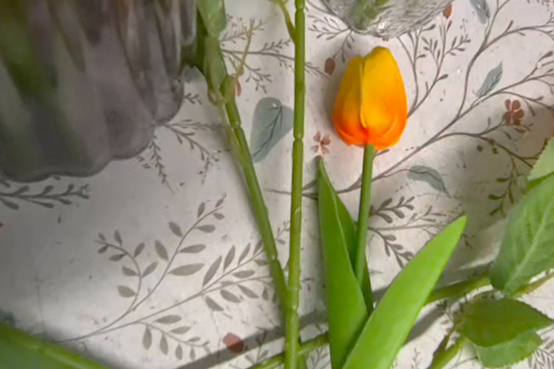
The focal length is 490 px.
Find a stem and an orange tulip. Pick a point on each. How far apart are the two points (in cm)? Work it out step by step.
Stem: pixel (369, 150), depth ≈ 22.0 cm
Orange tulip: pixel (369, 106), depth ≈ 21.3 cm
Gap in the image plane ≈ 1.8 cm
Depth gap = 22.0 - 21.3 = 0.7 cm
Total distance = √(gap in the image plane² + depth gap²) = √(1.8² + 0.7²) = 1.9 cm
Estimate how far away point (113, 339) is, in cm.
18.5
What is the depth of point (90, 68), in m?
0.119
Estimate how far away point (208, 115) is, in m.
0.213
